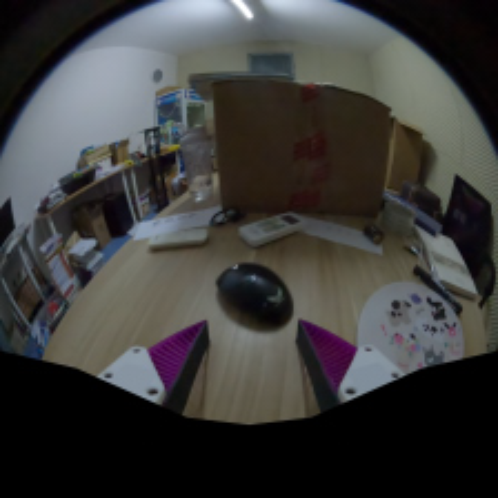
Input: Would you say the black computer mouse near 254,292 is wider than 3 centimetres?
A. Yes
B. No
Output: A
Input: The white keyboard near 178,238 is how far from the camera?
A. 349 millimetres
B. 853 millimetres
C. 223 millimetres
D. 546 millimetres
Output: A
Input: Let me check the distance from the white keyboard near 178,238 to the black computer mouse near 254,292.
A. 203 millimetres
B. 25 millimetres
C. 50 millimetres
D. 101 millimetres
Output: A
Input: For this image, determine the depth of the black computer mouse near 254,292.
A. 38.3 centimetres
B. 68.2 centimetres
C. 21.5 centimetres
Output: C
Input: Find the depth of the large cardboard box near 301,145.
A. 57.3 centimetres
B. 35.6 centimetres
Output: B
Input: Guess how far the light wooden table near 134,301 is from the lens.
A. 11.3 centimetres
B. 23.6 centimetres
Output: B
